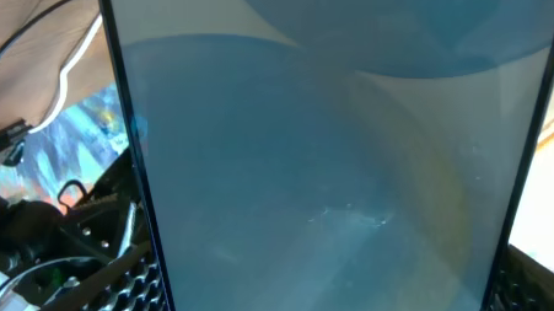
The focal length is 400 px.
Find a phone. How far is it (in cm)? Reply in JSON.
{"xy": [335, 54], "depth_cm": 6.7}
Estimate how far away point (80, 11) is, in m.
0.49
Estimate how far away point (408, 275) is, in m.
0.09
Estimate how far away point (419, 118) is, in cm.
7.1
